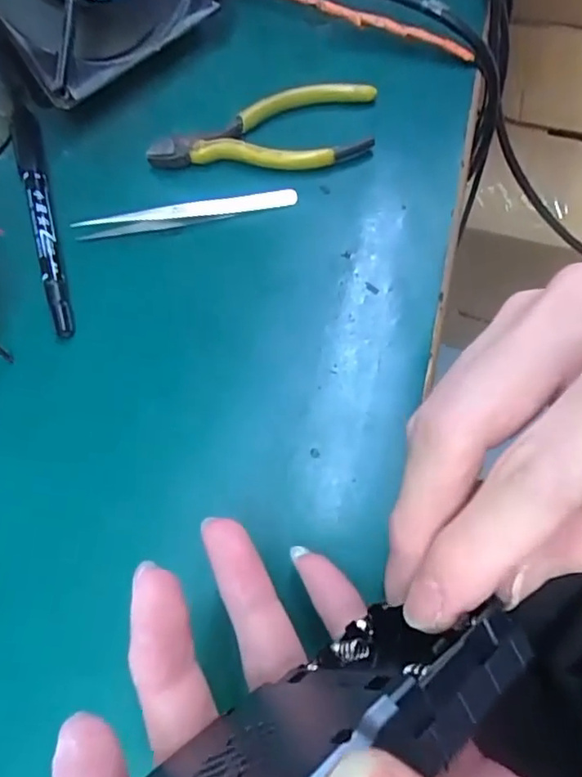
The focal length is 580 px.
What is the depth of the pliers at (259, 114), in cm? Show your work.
Edge pixels: (153, 144), (374, 144)
Real size across the line of sight ≈ 11.3 cm
Apparent size = 374 - 153 = 221 px
Distance from the camera = focal length · real size / apparent size = 580 · 11.3 / 221 = 29.7 cm
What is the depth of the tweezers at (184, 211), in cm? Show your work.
Edge pixels: (79, 233), (297, 194)
Real size across the line of sight ≈ 10.7 cm
Apparent size = √((297 - 79)² + (233 - 194)²) = 221 px
Distance from the camera = focal length · real size / apparent size = 580 · 10.7 / 221 = 28.1 cm
